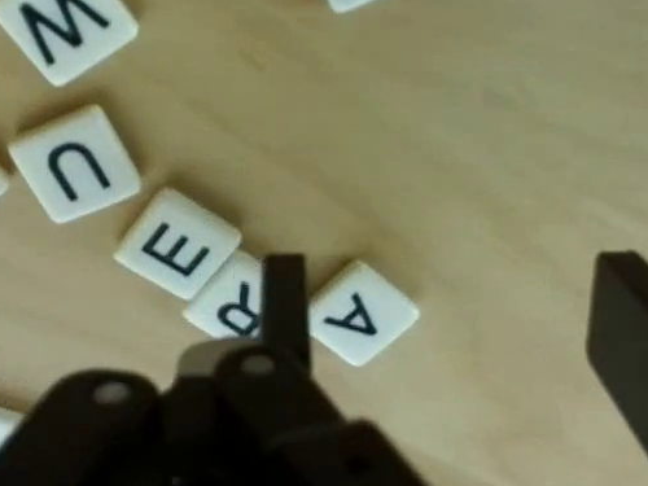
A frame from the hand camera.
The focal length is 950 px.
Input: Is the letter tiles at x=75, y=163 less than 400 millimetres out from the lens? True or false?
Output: true
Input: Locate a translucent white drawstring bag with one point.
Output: no translucent white drawstring bag in view
